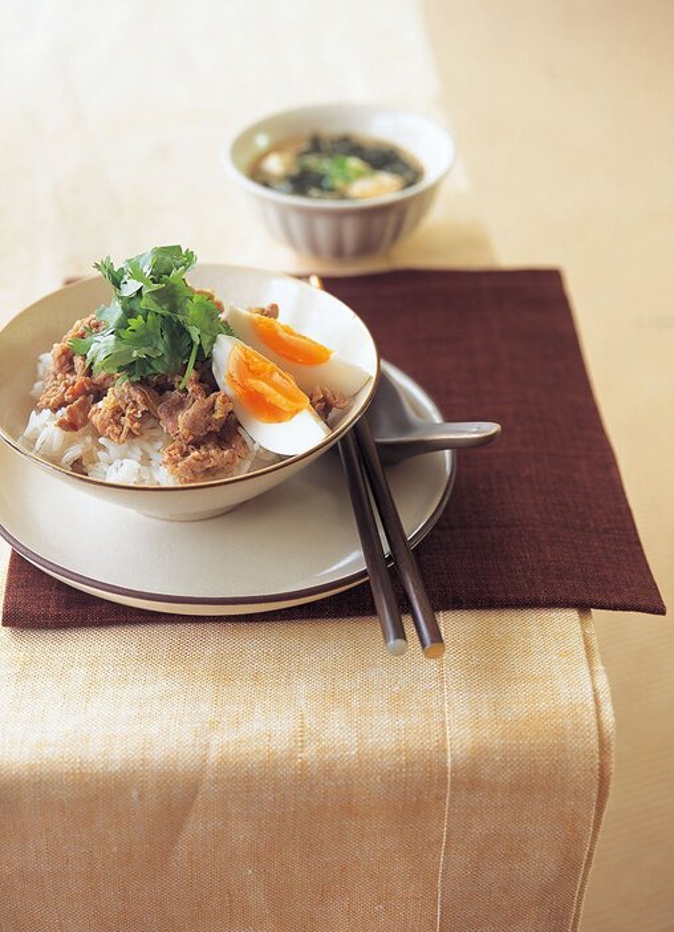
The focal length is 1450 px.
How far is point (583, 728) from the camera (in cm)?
52.1
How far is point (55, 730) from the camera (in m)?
0.514
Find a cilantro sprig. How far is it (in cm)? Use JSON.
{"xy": [151, 319], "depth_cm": 53.8}
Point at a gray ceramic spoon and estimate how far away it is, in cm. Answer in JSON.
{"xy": [417, 430], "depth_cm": 59.2}
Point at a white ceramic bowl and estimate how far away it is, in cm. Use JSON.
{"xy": [344, 215], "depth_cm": 75.4}
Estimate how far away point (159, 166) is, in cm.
88.7
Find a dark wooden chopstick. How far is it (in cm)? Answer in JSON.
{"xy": [398, 544], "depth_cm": 53.3}
